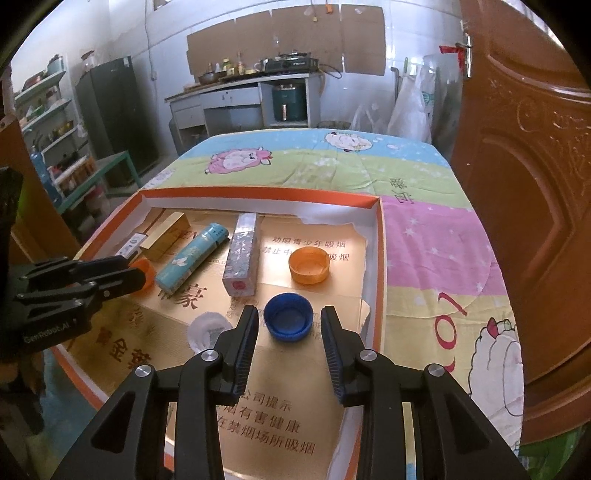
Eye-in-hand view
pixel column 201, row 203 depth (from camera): 25 centimeters
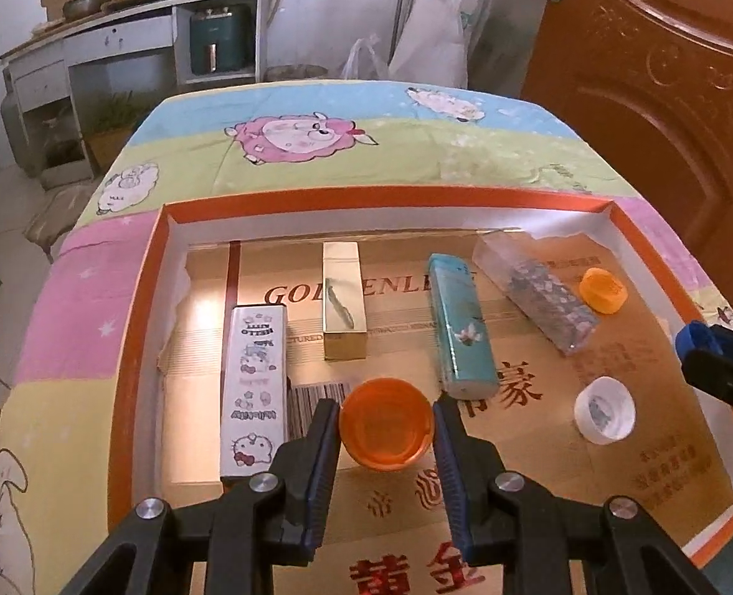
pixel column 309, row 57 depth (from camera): 158 centimeters
